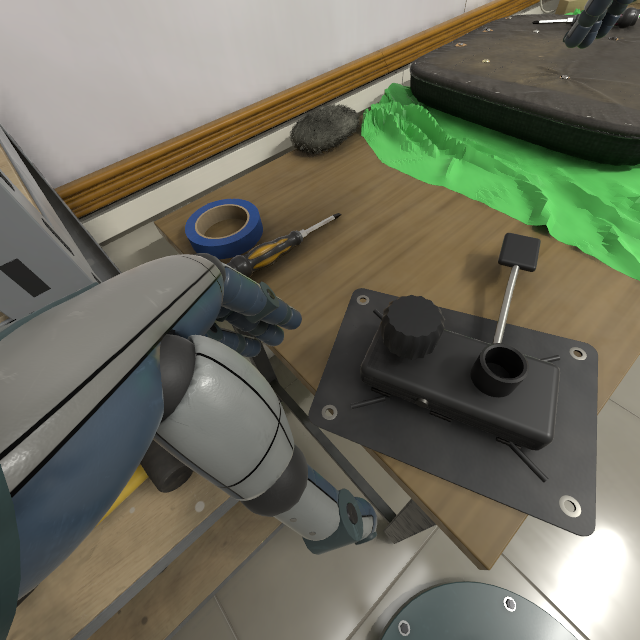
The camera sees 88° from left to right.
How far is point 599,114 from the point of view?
49.7cm

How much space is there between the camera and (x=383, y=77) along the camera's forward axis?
2.700ft

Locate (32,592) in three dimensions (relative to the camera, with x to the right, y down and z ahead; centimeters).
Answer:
(-38.5, 36.5, 44.2)

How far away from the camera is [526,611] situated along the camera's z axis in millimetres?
736

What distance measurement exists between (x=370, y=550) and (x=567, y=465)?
0.758 metres

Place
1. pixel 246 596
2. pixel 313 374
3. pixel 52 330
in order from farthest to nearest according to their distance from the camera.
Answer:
pixel 246 596, pixel 313 374, pixel 52 330

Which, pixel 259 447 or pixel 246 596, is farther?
pixel 246 596

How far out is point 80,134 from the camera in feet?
1.653

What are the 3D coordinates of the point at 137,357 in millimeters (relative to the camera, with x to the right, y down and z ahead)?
(-37, 8, 68)

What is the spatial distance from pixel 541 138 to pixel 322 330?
0.508 meters

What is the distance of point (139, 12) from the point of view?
0.470 m

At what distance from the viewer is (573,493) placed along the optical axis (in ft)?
0.886

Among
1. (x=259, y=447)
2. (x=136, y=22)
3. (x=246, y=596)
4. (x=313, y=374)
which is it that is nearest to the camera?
(x=259, y=447)

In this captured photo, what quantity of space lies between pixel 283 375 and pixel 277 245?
801mm

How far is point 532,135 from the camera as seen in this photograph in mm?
557

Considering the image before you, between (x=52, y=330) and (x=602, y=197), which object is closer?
(x=52, y=330)

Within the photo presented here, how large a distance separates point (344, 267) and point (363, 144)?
0.334 m

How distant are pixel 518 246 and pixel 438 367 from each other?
19.7cm

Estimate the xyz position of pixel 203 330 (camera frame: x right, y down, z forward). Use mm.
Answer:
(-36, 3, 101)

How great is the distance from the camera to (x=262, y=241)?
1.625ft

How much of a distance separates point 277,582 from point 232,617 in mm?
126

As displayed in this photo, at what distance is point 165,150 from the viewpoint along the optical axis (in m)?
0.580
